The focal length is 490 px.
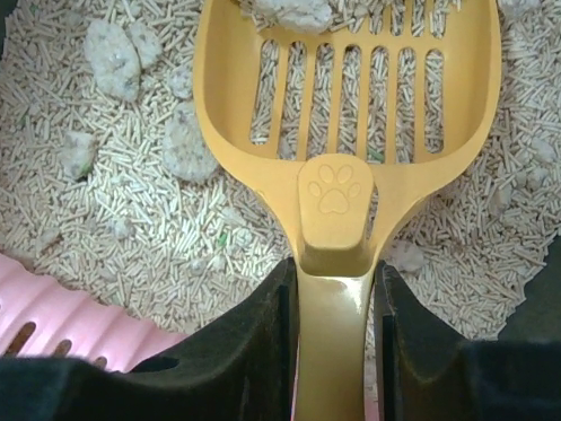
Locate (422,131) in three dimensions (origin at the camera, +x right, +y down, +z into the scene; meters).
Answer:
(0.054, -0.030, 0.180)

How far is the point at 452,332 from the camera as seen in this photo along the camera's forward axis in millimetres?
86

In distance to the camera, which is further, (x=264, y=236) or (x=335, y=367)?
(x=264, y=236)

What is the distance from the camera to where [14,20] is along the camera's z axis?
0.664 ft

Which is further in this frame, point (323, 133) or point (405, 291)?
point (323, 133)

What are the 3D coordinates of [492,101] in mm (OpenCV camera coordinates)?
(69, -36, 152)

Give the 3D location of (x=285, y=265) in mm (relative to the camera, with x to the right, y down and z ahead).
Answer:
(2, 16, 142)

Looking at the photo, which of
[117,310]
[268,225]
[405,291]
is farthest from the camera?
[268,225]

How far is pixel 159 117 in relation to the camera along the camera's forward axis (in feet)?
0.643

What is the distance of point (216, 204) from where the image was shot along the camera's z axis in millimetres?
203

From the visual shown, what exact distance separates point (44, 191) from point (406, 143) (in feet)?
0.478

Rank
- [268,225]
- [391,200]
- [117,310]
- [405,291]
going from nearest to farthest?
[405,291], [391,200], [117,310], [268,225]

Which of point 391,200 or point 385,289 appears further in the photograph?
point 391,200

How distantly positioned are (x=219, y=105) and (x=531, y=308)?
14.7cm

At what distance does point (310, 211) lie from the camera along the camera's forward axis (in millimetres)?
127

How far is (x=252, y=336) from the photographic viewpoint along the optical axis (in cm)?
9.0

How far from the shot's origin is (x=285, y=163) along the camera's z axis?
15.2 cm

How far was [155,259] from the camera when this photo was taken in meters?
0.210

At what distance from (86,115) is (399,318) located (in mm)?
157

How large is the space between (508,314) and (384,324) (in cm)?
13.1

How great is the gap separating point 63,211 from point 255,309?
0.137 meters

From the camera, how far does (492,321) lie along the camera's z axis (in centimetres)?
19.9

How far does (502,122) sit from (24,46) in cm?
18.7
